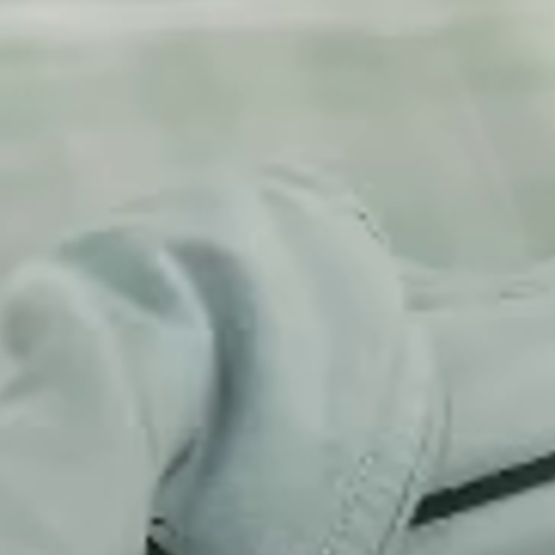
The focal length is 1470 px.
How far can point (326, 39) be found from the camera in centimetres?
59.9

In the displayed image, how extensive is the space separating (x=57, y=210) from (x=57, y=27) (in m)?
0.07

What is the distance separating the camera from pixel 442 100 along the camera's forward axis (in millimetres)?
617

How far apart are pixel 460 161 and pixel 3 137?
196 mm

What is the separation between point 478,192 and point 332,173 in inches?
2.66

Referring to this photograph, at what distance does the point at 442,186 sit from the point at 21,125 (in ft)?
0.58

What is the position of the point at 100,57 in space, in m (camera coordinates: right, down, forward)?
(-0.065, -0.081, 0.543)

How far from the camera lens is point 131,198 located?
1.733 feet

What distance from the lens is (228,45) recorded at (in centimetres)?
57.4

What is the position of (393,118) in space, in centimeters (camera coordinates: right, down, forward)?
(4.6, -6.3, 60.1)

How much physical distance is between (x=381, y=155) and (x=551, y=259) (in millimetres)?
85

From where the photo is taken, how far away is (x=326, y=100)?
58.7 centimetres

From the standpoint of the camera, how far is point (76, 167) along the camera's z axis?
0.52 metres

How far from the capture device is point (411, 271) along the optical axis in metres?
0.57

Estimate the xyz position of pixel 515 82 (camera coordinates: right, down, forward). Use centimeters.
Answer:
(10.0, -8.2, 64.0)

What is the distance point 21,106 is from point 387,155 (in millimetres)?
153

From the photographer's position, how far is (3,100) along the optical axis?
20.35 inches

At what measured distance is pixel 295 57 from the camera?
23.14 inches
